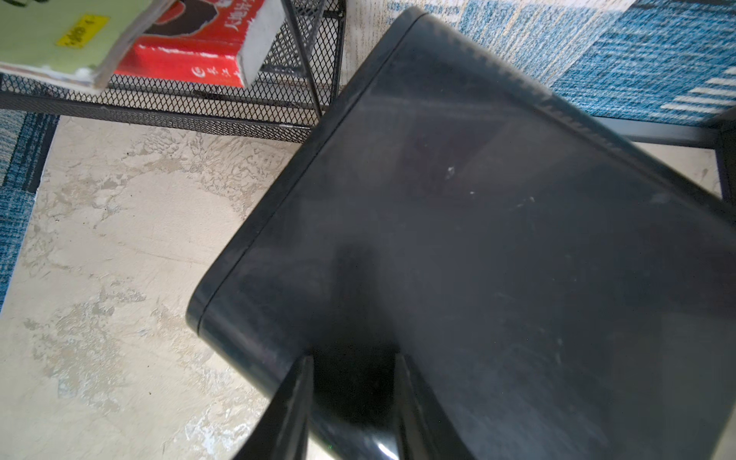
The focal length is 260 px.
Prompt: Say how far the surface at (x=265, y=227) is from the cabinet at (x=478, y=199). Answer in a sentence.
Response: That's roughly 88 mm.

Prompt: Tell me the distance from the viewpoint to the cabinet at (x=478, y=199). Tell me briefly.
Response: 108 mm or so.

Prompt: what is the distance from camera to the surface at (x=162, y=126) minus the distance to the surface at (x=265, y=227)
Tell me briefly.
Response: 199 mm more distance.

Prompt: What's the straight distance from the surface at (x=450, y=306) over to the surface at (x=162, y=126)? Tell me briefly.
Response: Roughly 361 mm.

